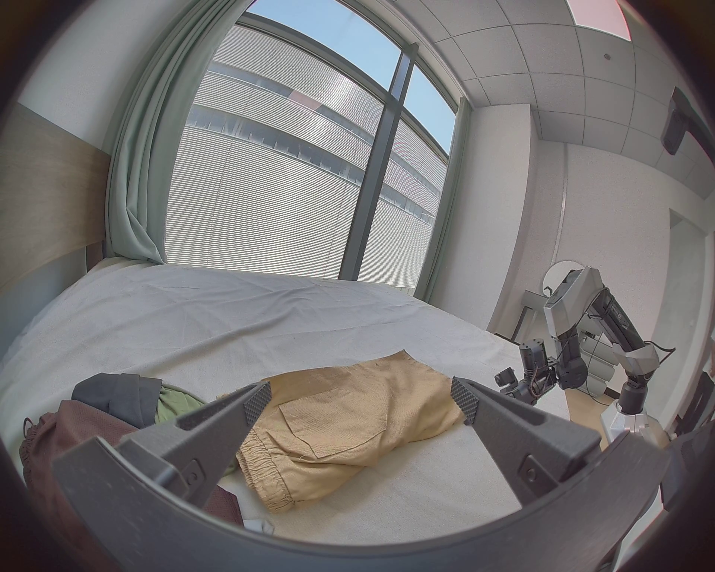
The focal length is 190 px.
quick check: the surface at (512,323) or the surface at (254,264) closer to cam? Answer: surface at (254,264)
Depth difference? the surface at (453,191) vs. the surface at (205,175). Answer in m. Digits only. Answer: 1.17
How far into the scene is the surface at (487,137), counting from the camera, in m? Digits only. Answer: 1.68
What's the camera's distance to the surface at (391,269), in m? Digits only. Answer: 1.89
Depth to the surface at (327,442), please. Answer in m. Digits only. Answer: 0.19
